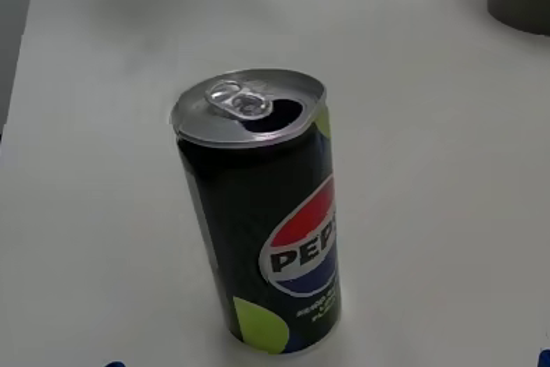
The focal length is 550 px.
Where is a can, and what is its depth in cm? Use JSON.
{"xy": [258, 165], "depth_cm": 16.5}
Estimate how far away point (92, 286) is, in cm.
25.6
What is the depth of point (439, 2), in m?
0.552
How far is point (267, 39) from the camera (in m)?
0.489
